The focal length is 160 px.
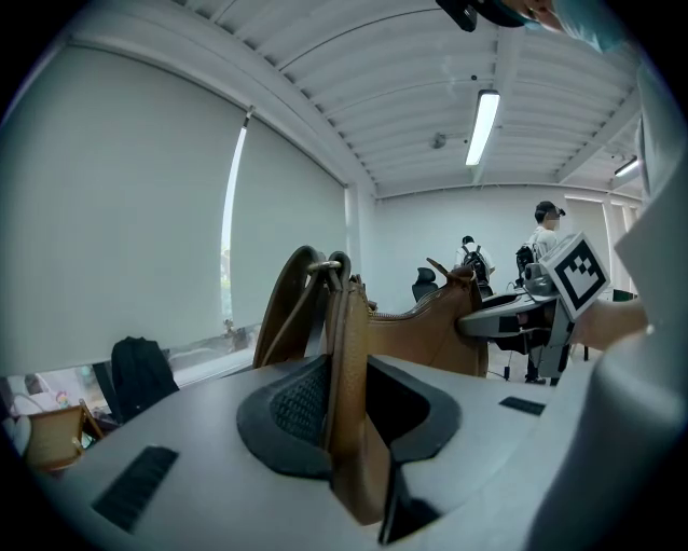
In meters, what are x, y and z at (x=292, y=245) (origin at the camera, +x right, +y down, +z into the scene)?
(-0.487, -0.287, 1.489)

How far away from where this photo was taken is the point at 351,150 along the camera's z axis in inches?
80.91

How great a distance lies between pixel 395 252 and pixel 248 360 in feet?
9.638

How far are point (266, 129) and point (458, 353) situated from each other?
196.2 centimetres

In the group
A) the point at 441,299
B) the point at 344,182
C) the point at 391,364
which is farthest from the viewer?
the point at 344,182

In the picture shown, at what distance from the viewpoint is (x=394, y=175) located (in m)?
2.720

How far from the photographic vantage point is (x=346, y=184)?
2493 millimetres

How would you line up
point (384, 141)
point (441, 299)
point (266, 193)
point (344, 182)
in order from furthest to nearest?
point (344, 182) → point (384, 141) → point (266, 193) → point (441, 299)

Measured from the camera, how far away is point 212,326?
2.843ft

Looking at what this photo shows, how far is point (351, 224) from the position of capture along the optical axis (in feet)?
8.226

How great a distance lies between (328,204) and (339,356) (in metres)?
2.224

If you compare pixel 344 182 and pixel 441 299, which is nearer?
pixel 441 299

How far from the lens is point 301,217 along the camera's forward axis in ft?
5.251

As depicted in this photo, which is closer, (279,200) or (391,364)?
(391,364)

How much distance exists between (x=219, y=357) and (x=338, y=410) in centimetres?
161.4

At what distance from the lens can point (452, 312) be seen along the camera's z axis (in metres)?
0.177

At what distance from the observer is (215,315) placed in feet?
2.903

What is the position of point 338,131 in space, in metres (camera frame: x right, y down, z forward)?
(-0.078, -1.862, 1.672)

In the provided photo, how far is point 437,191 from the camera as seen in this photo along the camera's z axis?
276.1cm

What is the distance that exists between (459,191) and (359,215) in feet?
7.007

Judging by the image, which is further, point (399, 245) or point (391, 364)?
point (399, 245)

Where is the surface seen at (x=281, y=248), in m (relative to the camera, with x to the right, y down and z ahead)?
(-0.548, -0.238, 1.372)

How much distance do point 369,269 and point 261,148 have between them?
224.7 cm
